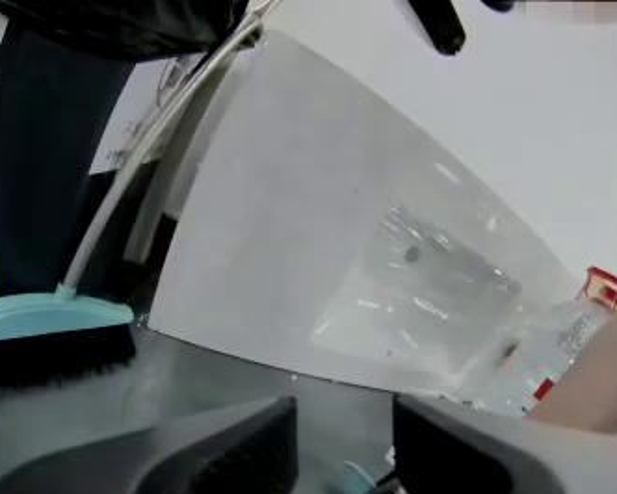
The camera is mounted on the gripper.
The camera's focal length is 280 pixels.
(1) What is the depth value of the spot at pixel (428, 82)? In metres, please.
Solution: 0.579 m
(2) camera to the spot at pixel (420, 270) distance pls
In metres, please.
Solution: 0.495 m
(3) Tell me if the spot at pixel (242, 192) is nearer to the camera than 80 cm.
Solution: Yes
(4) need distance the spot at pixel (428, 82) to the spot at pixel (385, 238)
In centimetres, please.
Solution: 42.7 cm
